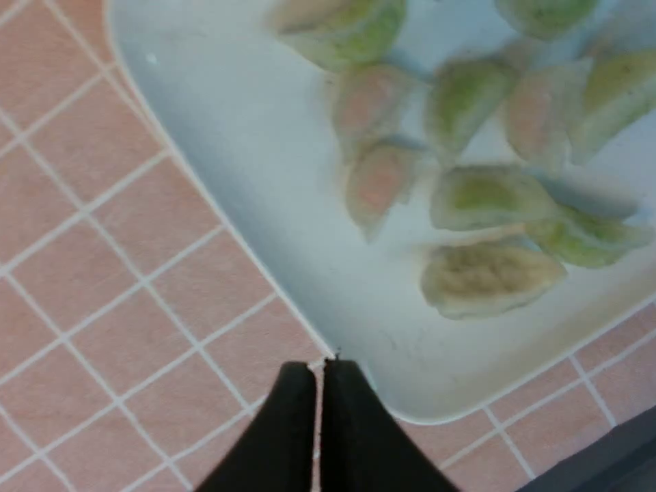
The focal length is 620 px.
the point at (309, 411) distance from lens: 94 mm
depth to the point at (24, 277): 270 mm
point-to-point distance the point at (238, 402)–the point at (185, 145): 124 mm
